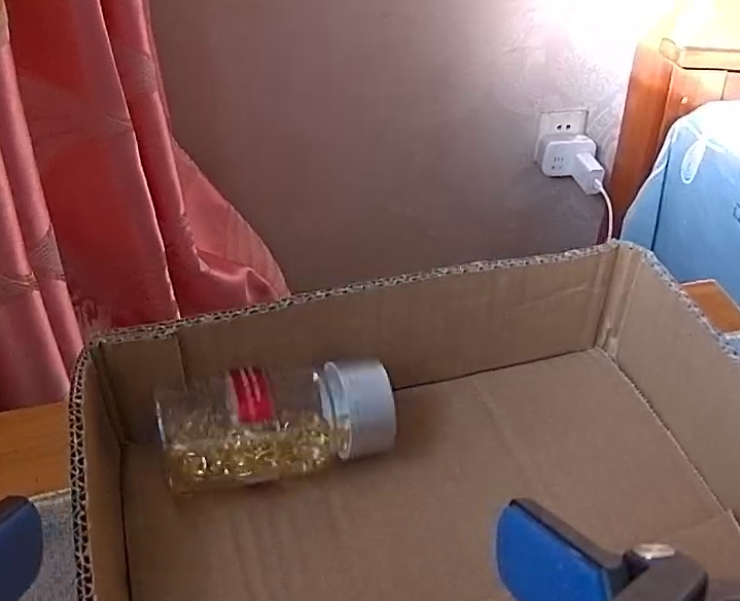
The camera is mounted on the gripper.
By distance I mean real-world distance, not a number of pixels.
Euclidean distance pixel (301, 263) to pixel (397, 188) ... 0.184 m
pixel (301, 263) z-depth ... 1.154 m
distance from camera to pixel (140, 527) ... 0.285 m
closer one (pixel (396, 500), pixel (155, 3)) ... pixel (396, 500)
depth to pixel (449, 391) ... 0.357 m
pixel (449, 391) ↔ pixel (602, 172) distance ... 0.889 m
